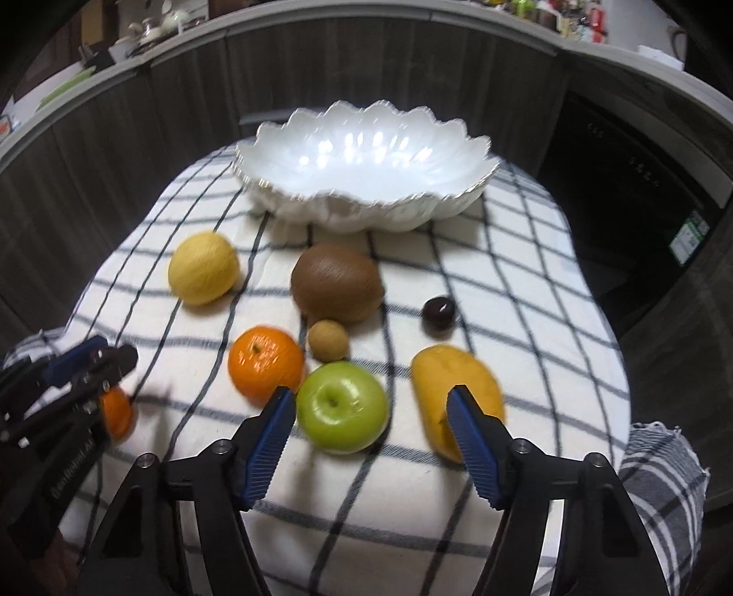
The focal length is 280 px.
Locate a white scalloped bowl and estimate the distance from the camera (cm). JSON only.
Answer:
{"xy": [366, 206], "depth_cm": 19.1}

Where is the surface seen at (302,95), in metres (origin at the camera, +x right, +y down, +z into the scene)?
(-0.206, -0.665, 0.642)

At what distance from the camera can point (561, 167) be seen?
0.566 m

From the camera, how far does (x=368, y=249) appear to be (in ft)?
0.825

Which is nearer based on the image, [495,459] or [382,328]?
[495,459]

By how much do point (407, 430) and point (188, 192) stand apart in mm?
408

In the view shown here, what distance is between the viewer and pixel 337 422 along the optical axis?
0.125 m

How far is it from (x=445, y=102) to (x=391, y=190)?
59.7 cm

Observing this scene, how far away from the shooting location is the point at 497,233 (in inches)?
10.76

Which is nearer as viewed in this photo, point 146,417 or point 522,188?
point 146,417

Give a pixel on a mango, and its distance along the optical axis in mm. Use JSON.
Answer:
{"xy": [451, 370], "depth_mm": 153}

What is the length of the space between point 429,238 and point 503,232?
9.1 cm

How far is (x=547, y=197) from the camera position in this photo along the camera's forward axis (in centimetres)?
33.4

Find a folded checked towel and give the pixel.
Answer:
(660,463)

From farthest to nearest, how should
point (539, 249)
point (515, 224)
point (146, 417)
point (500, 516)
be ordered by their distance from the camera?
point (515, 224)
point (539, 249)
point (146, 417)
point (500, 516)

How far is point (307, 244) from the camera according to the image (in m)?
0.252

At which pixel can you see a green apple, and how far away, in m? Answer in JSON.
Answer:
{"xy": [341, 405], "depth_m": 0.128}

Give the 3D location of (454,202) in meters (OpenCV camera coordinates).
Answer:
(0.067, -0.091, 0.209)

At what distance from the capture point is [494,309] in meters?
0.216

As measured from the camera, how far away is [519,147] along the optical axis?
67.8 centimetres

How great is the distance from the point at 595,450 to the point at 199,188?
533mm
